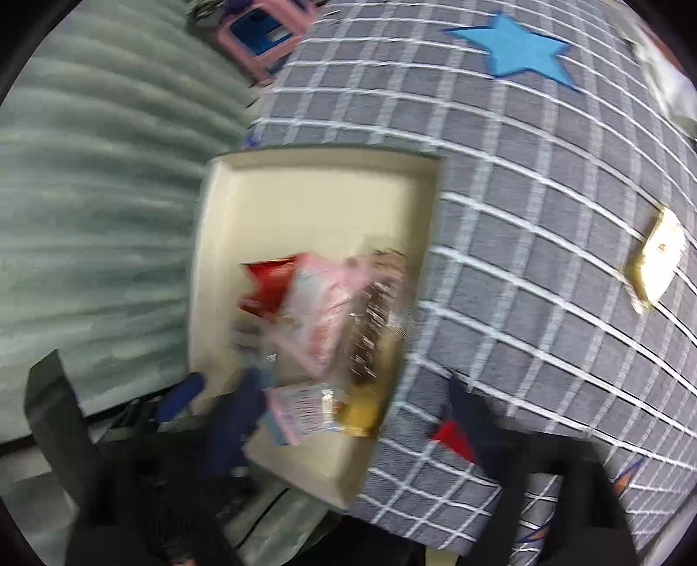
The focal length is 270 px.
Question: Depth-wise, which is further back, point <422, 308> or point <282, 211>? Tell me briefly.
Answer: Point <282, 211> is the more distant one.

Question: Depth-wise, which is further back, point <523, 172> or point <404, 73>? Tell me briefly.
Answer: Point <404, 73> is the more distant one.

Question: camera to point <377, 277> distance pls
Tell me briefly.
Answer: Looks like 0.200 metres.

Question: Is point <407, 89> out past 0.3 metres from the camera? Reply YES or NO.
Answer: NO.

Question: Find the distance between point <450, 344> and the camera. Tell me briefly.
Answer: That's 0.184 metres.

